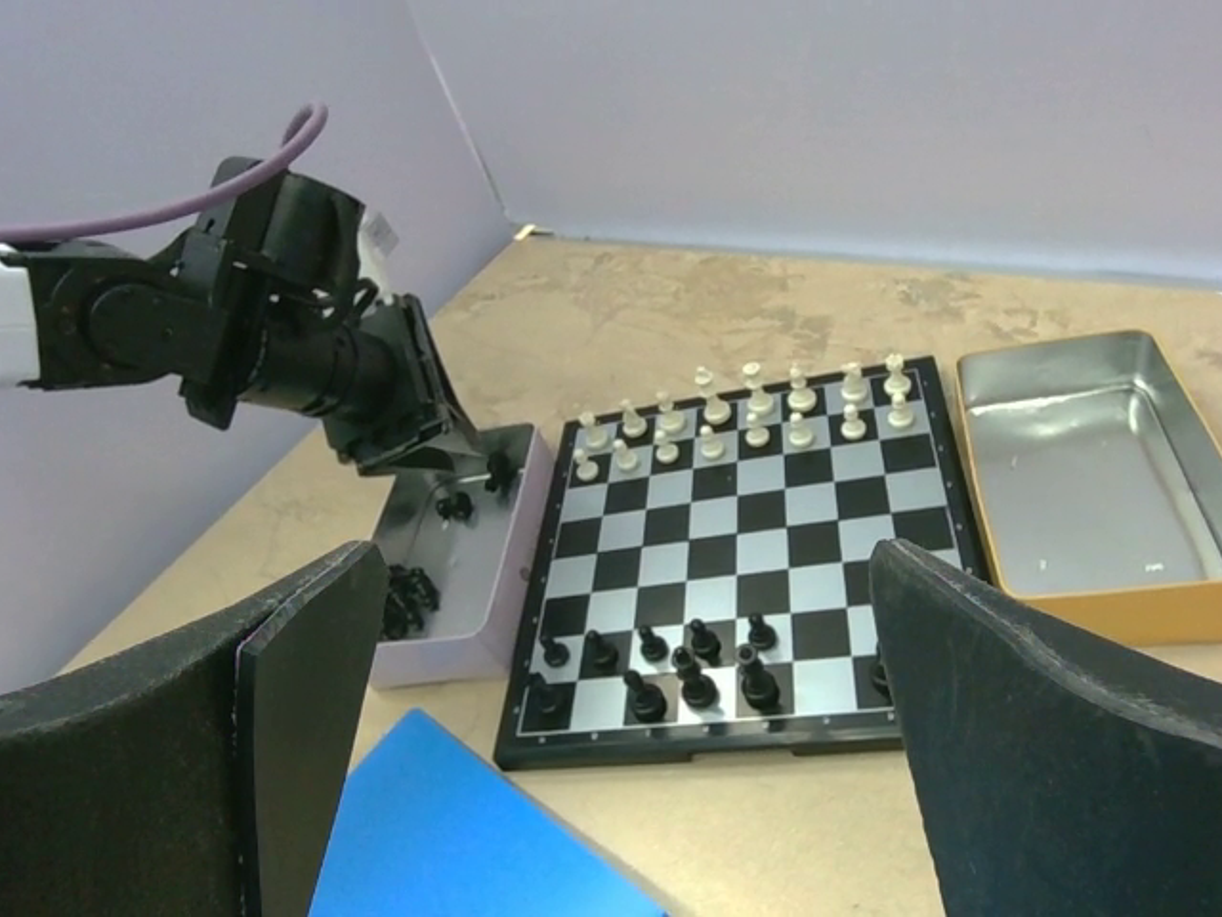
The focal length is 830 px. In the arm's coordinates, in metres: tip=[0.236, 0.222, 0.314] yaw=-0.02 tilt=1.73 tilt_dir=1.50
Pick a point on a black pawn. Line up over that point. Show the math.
Black pawn: pixel (650, 705)
Where the gripper would land: below the picture
Error right in the picture ~ -0.082 m
Error up in the picture ~ 0.151 m
Picture right, in the arm's axes = (cos(yaw), sin(yaw)) = (cos(-0.02), sin(-0.02)) = (1.000, -0.020)
Picture up, in the arm's axes = (-sin(yaw), cos(yaw)) = (0.020, 1.000)
Move = error right * picture right + error up * picture up = -0.082 * (1.000, -0.020) + 0.151 * (0.020, 1.000) = (-0.079, 0.153) m
New position = tip + move = (0.236, 0.222) + (-0.079, 0.153) = (0.157, 0.375) m
Distance to move = sqrt((-0.079)**2 + 0.153**2) = 0.172 m
Lined up already (within 0.02 m)? 0.172 >= 0.02, so no
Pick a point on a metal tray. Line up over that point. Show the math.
Metal tray: pixel (1116, 514)
Where the gripper would land: below the picture
Error right in the picture ~ 0.189 m
Error up in the picture ~ 0.231 m
Picture right, in the arm's axes = (cos(yaw), sin(yaw)) = (cos(-0.02), sin(-0.02)) = (1.000, -0.020)
Picture up, in the arm's axes = (-sin(yaw), cos(yaw)) = (0.020, 1.000)
Move = error right * picture right + error up * picture up = 0.189 * (1.000, -0.020) + 0.231 * (0.020, 1.000) = (0.194, 0.227) m
New position = tip + move = (0.236, 0.222) + (0.194, 0.227) = (0.430, 0.449) m
Distance to move = sqrt(0.194**2 + 0.227**2) = 0.299 m
Lined up already (within 0.02 m)? 0.299 >= 0.02, so no
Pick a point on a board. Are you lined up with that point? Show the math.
Board: pixel (722, 539)
Where the gripper would land: below the picture
Error right in the picture ~ -0.033 m
Error up in the picture ~ 0.262 m
Picture right, in the arm's axes = (cos(yaw), sin(yaw)) = (cos(-0.02), sin(-0.02)) = (1.000, -0.020)
Picture up, in the arm's axes = (-sin(yaw), cos(yaw)) = (0.020, 1.000)
Move = error right * picture right + error up * picture up = -0.033 * (1.000, -0.020) + 0.262 * (0.020, 1.000) = (-0.028, 0.263) m
New position = tip + move = (0.236, 0.222) + (-0.028, 0.263) = (0.208, 0.485) m
Distance to move = sqrt((-0.028)**2 + 0.263**2) = 0.264 m
Lined up (within 0.02 m)? 0.264 >= 0.02, so no
